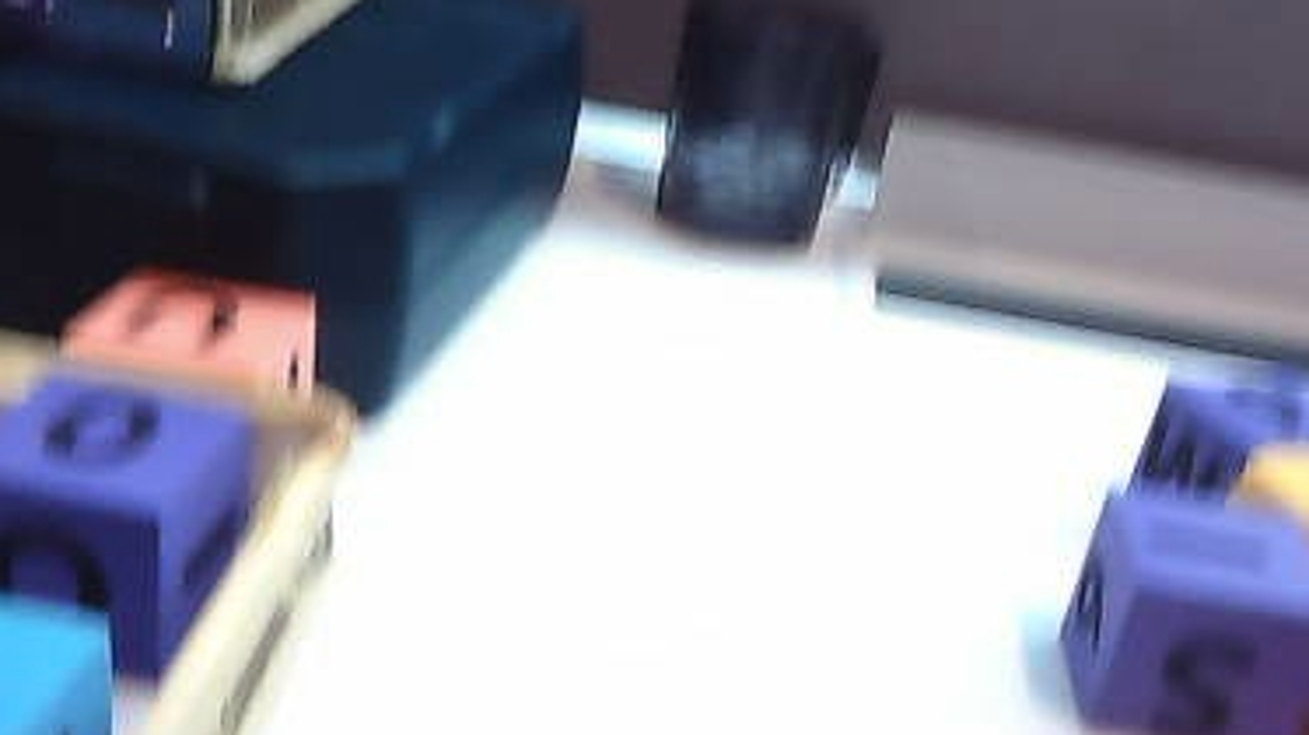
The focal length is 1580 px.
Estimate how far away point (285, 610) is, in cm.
38.4
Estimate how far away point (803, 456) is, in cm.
52.2
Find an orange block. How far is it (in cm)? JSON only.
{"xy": [183, 323], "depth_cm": 42.0}
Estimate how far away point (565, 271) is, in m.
0.63
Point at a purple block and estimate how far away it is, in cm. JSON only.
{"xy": [1205, 621], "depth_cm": 38.8}
